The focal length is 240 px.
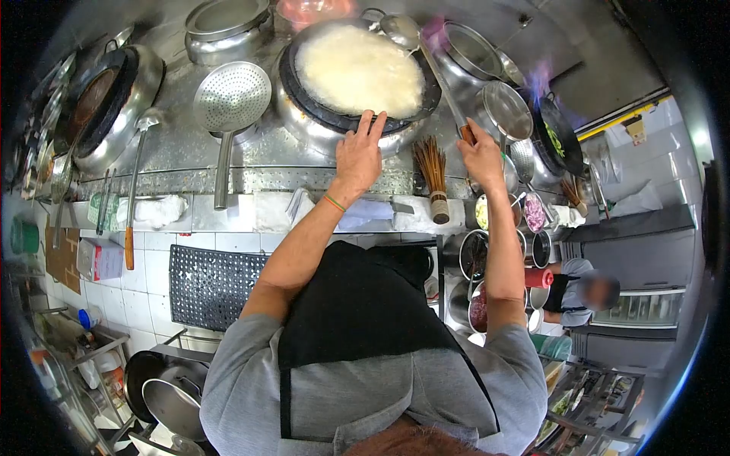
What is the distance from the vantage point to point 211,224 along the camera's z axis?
509 mm

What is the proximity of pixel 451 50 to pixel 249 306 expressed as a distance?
1015mm

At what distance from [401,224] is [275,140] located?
1.417 feet

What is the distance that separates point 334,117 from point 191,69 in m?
0.578

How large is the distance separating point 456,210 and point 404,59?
1.600 feet

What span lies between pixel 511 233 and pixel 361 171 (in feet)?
0.970

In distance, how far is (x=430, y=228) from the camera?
649 millimetres

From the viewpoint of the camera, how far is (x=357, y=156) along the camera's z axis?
16.49 inches

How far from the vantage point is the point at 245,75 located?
0.527m

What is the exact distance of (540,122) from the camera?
75.2 centimetres

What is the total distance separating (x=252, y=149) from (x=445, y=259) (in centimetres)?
66.6

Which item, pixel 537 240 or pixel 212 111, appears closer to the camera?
pixel 212 111

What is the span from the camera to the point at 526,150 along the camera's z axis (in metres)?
0.820

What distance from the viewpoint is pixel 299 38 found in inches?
18.86

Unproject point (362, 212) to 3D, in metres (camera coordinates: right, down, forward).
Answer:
(0.003, -0.018, 0.572)

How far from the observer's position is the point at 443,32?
677 mm

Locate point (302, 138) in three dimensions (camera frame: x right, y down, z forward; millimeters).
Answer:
(-174, -238, 644)

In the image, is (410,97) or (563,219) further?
(563,219)

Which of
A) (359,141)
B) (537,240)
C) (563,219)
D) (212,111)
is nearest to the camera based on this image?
(359,141)

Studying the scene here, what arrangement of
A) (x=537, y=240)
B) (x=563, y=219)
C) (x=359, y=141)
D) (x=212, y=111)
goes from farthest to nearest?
1. (x=563, y=219)
2. (x=537, y=240)
3. (x=212, y=111)
4. (x=359, y=141)

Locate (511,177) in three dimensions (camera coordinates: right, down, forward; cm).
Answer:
(55.8, -16.0, 73.8)

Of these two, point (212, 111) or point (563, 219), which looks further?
point (563, 219)

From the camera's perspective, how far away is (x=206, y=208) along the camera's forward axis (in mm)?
509
